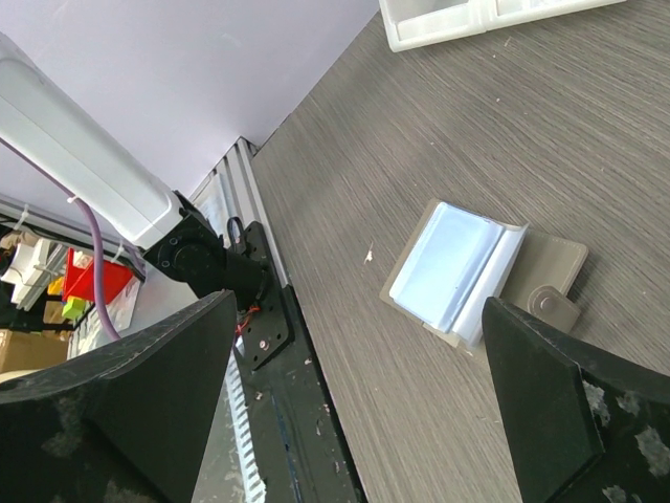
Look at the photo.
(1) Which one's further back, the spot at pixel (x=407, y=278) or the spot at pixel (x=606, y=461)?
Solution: the spot at pixel (x=407, y=278)
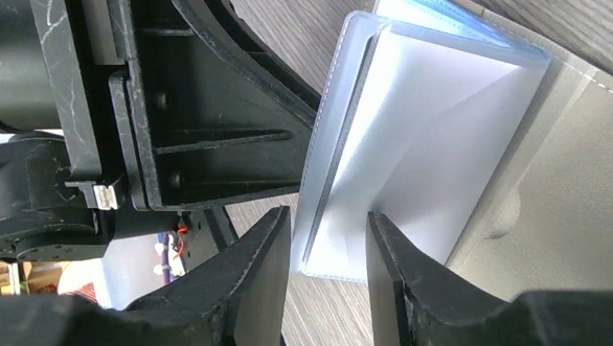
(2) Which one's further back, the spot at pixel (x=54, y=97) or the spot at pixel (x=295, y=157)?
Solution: the spot at pixel (x=295, y=157)
